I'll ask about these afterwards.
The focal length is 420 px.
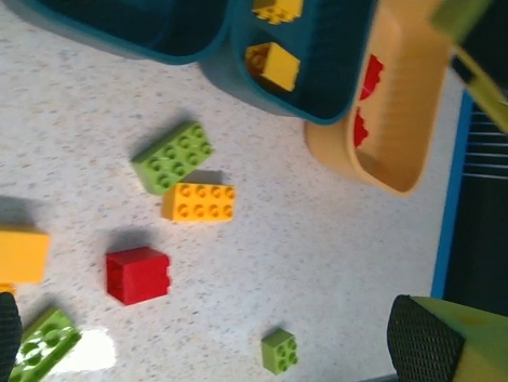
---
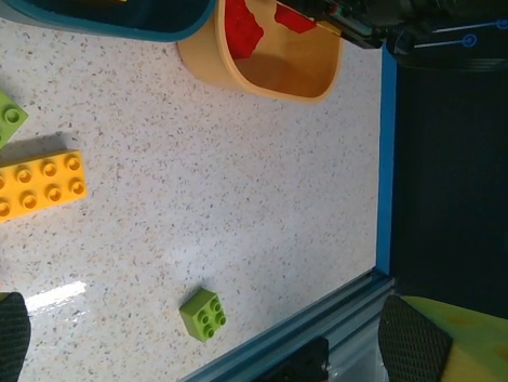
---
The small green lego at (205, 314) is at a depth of 362 mm.
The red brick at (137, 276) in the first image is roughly 49 mm across.
